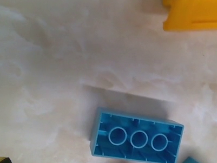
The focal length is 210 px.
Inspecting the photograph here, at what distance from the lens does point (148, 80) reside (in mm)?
173

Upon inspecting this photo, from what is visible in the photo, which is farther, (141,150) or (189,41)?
(189,41)

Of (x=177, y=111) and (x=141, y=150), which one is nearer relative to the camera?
(x=141, y=150)

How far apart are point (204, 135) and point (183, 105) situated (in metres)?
0.04

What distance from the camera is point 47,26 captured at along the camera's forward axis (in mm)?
160

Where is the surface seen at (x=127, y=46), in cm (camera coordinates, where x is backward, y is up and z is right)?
(-17.0, 2.8, 1.5)

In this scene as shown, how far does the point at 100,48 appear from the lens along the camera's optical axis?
16.6 centimetres

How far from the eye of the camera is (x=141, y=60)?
0.17 m

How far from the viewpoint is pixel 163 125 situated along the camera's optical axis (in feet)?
0.52

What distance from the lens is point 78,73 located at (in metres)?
0.16

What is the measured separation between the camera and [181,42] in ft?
0.58

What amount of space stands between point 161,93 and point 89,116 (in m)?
0.06

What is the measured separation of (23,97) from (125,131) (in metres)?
0.08

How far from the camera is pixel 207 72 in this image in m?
0.18

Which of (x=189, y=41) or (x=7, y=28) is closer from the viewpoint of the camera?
(x=7, y=28)

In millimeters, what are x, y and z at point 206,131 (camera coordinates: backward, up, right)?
(-184, -44, 87)

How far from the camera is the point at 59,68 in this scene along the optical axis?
0.16 m

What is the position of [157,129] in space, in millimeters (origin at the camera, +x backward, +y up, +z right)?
(-159, -36, 37)

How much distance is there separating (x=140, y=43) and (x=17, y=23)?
93 mm

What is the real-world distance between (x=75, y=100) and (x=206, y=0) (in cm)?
11.2

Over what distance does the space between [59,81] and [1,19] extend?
59 mm
